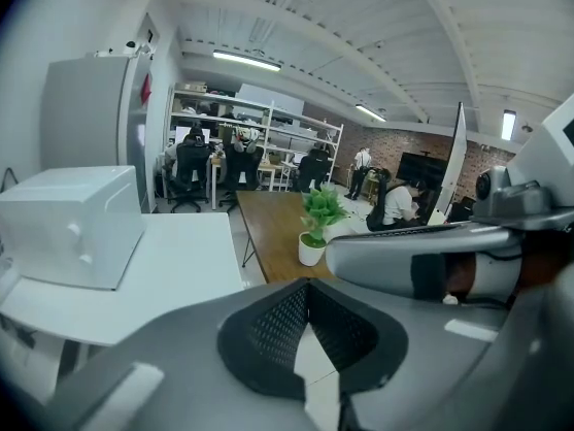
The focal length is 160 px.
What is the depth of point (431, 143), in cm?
345.0
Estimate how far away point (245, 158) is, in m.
1.858
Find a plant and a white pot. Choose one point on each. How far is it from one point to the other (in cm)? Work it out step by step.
Plant: pixel (323, 206), depth: about 49.4 cm
White pot: pixel (308, 256), depth: about 53.8 cm
Difference in the image plane: about 18.4 cm
Depth difference = 53.8 - 49.4 = 4.4 cm
Straight-line distance = sqrt(difference in the image plane^2 + depth difference^2) = sqrt(18.4^2 + 4.4^2) = 18.9 cm
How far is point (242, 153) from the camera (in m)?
1.785
